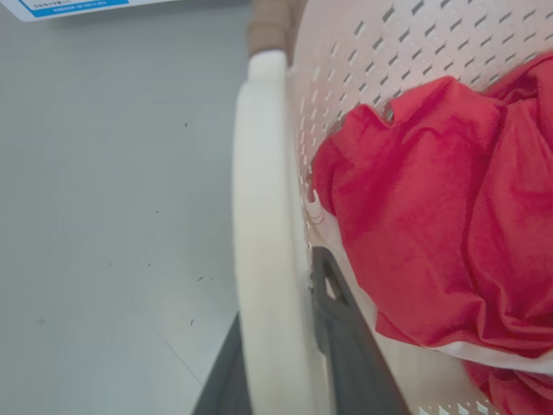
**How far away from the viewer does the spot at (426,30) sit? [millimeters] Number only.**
154

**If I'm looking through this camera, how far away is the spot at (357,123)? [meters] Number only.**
0.198

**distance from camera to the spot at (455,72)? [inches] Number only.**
7.2

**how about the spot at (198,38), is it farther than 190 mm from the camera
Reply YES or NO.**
YES

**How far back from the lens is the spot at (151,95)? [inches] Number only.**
9.4

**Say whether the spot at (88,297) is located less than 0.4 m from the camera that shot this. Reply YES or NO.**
YES

